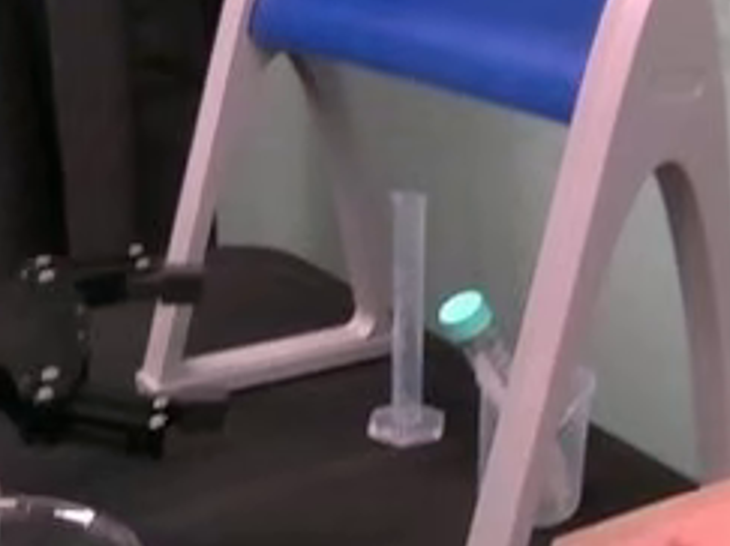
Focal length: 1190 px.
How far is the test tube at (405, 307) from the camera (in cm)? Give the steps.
Real size ~ 13.5 cm
Endpoints: (405, 193), (405, 445)
Apparent size = 445 - 193 = 252 px
Depth = focal length * real size / apparent size = 1190 * 13.5 / 252 = 63.8 cm
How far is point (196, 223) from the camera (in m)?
0.64
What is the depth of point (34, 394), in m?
0.43
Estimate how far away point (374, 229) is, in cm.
69.3
